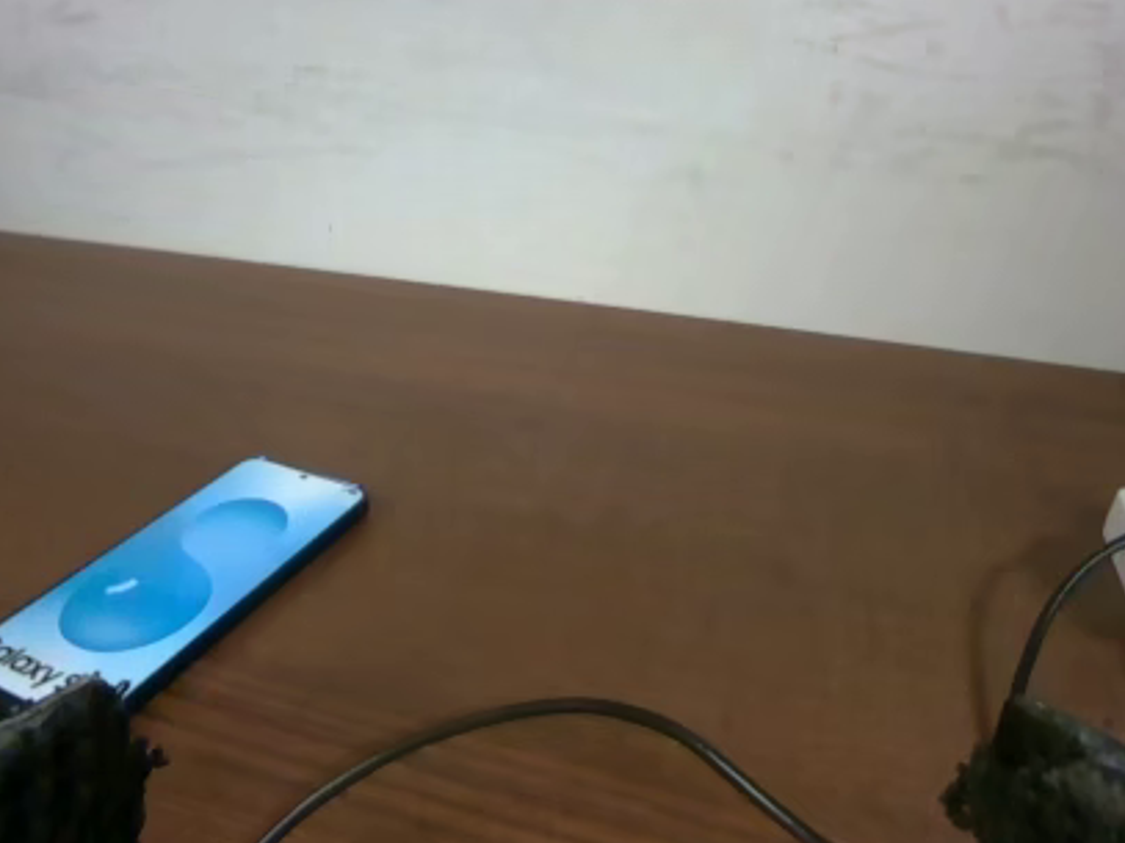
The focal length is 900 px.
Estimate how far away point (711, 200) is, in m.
0.589
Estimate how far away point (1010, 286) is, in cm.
56.7
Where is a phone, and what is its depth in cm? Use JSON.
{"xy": [139, 612], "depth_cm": 34.2}
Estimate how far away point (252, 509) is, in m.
0.401
